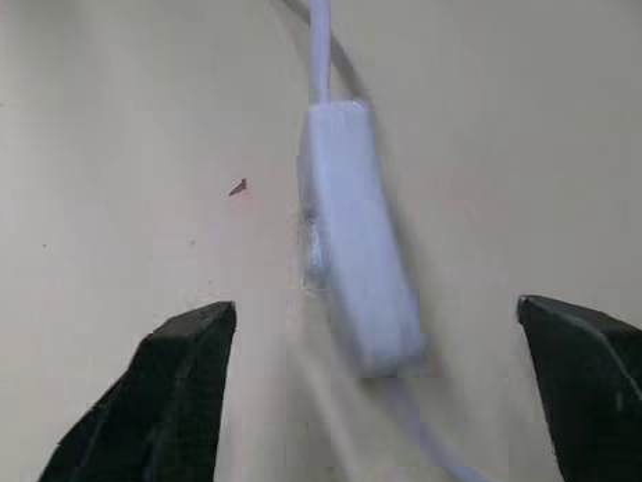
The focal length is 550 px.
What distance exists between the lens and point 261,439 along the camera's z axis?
0.123 meters

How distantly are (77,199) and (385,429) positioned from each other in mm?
107

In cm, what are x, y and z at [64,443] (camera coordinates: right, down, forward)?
(-3.1, 2.4, 6.4)

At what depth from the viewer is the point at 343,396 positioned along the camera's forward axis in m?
0.127

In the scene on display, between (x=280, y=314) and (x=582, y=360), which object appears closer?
(x=582, y=360)

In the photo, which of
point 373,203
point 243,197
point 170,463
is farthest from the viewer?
point 243,197

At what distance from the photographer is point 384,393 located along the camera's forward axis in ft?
0.416

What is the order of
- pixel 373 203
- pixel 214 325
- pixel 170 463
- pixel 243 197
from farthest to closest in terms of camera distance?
1. pixel 243 197
2. pixel 373 203
3. pixel 214 325
4. pixel 170 463

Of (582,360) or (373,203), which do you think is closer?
(582,360)

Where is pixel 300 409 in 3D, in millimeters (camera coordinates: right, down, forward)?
(-5, 39, 126)

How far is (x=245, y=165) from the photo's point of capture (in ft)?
0.525

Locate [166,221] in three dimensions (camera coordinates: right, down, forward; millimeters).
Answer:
(-43, -5, 153)

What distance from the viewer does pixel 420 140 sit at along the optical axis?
0.530 ft

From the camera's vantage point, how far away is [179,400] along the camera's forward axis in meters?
0.069

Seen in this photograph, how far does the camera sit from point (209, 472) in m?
0.081

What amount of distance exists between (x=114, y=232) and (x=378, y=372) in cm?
8.6

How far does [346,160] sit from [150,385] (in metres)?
0.067

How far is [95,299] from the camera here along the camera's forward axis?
142 mm

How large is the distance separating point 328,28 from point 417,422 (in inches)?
4.91

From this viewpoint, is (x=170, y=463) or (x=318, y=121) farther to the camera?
(x=318, y=121)

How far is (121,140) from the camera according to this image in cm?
16.8
